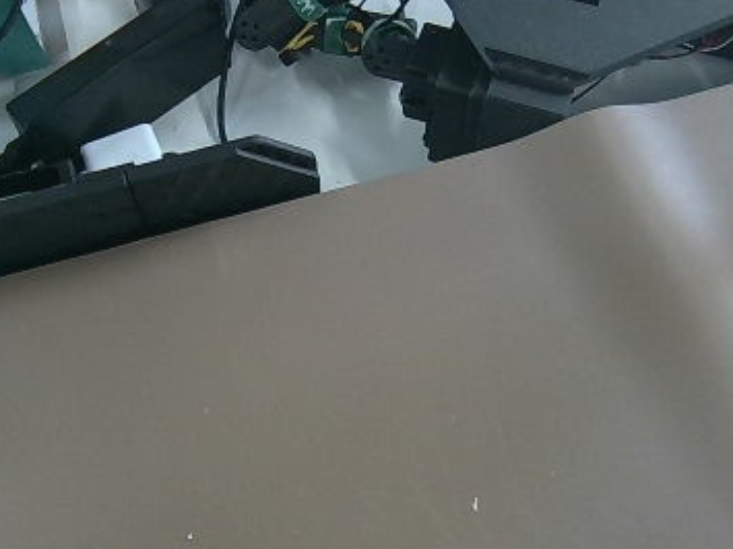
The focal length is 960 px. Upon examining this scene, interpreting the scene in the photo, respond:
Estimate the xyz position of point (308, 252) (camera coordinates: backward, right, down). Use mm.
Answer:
(-555, -33, -12)

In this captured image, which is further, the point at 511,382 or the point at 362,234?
the point at 362,234

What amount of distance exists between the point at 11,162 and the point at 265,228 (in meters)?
0.213

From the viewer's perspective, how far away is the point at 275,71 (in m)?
0.743

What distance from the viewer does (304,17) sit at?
26.88 inches

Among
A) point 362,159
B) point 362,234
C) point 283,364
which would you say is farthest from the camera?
point 362,159

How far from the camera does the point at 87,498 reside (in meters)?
0.489

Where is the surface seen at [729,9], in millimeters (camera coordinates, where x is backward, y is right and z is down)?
(-610, 224, -164)

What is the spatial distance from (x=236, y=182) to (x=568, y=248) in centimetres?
19.4

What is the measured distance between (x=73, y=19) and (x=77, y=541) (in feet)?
1.467

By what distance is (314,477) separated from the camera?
0.495m

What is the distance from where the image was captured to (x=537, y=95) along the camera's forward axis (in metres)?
0.596

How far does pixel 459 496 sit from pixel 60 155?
37.6 centimetres

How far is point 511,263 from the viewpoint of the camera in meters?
0.553

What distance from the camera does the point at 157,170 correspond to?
52.7 cm

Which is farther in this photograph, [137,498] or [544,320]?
[544,320]

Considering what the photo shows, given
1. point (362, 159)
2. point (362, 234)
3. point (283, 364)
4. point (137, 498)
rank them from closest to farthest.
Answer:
point (137, 498)
point (283, 364)
point (362, 234)
point (362, 159)

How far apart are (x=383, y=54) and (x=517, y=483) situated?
324 millimetres

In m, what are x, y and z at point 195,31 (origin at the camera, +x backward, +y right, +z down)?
(-0.693, -0.123, -0.173)

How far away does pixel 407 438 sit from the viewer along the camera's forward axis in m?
0.505

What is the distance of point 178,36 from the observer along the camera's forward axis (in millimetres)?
684

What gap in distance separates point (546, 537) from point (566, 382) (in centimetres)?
8.5

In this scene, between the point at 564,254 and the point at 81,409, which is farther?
the point at 564,254
